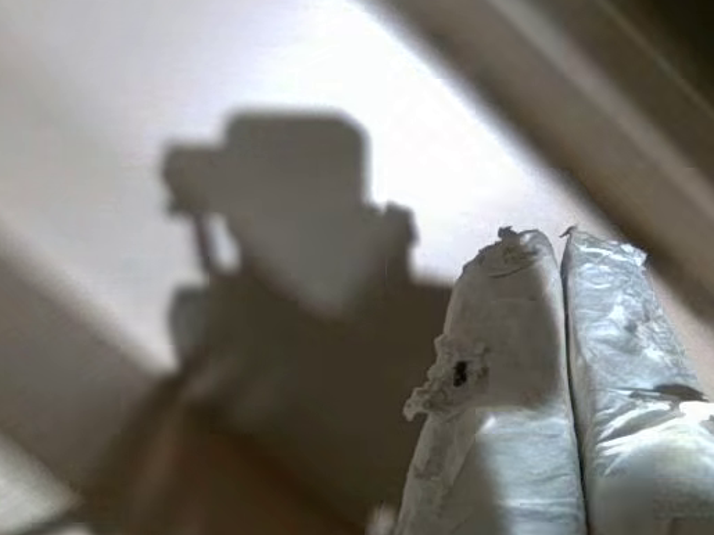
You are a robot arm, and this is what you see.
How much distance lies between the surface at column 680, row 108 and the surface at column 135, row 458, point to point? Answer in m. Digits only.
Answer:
0.259
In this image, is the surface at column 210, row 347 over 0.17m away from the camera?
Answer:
Yes.
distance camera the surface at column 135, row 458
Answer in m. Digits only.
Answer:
0.369
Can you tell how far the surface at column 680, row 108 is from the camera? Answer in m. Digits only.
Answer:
0.356
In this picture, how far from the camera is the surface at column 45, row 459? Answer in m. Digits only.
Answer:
0.362
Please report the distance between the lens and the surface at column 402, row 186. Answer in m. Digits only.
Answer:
0.362
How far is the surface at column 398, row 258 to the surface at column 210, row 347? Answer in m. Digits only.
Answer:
0.082
